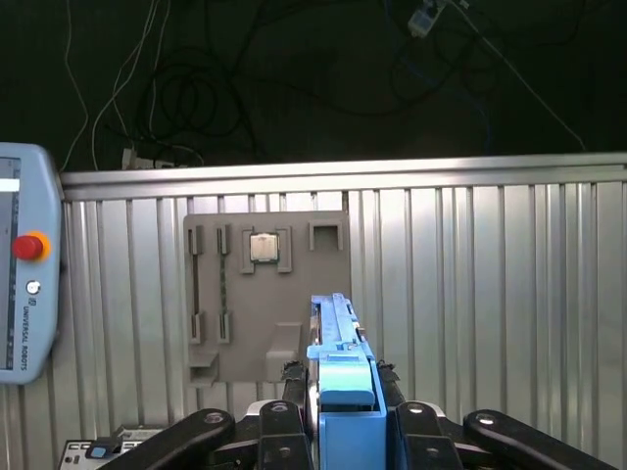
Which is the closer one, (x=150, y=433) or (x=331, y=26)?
(x=150, y=433)

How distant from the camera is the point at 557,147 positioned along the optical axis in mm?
1311

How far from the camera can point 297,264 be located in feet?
1.607

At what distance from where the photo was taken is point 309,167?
1.617ft

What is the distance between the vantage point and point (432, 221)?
1.624ft

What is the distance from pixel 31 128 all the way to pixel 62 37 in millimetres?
332

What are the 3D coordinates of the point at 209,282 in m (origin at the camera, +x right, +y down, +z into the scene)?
(-0.132, 0.054, 0.491)

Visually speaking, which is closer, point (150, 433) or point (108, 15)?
point (150, 433)

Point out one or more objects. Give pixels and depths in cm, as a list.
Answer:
- disk [338, 343]: 15.6 cm
- ribbed silver tabletop [489, 295]: 49.7 cm

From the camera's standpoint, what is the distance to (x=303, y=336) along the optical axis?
493 millimetres

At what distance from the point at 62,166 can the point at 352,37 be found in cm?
109.3

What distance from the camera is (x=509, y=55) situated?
1290mm

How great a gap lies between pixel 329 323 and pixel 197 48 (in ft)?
4.509

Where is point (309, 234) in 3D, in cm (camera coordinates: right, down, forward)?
(-0.5, -0.7, 48.6)

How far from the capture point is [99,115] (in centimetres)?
132.8

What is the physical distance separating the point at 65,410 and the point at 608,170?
77.7 cm

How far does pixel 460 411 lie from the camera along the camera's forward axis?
50.3cm
